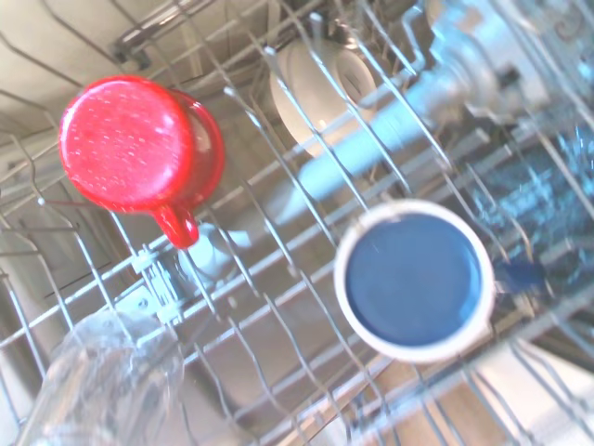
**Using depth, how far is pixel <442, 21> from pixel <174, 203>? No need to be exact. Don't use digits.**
Twenty centimetres

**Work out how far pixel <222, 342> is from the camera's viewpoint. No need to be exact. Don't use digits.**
Forty-four centimetres

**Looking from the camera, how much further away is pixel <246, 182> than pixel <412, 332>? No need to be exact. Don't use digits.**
Ten centimetres

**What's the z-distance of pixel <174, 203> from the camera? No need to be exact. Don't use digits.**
Thirty-five centimetres

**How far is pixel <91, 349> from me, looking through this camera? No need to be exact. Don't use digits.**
Thirty-four centimetres

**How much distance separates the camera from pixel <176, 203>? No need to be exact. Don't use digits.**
Thirty-five centimetres

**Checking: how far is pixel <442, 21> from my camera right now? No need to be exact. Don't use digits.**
Thirty-six centimetres

